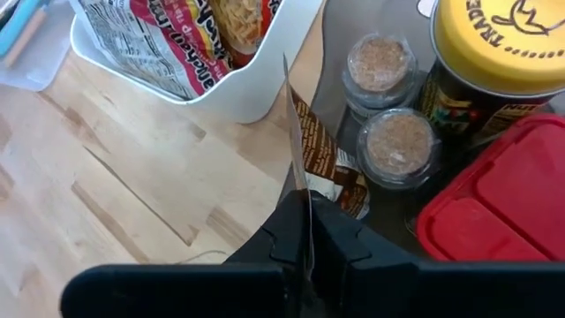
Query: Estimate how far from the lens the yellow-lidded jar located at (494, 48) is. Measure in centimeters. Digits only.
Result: 8.0
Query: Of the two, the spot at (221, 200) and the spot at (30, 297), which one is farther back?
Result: spot at (30, 297)
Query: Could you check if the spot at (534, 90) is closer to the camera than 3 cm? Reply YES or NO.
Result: NO.
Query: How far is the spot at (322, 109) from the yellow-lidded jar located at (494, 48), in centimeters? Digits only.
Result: 13.9
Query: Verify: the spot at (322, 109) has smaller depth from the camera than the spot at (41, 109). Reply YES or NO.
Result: YES.
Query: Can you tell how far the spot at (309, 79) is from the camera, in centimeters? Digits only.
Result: 22.2
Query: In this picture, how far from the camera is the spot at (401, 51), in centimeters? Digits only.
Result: 14.1
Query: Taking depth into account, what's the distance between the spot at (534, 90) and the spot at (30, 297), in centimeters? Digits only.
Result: 42.9
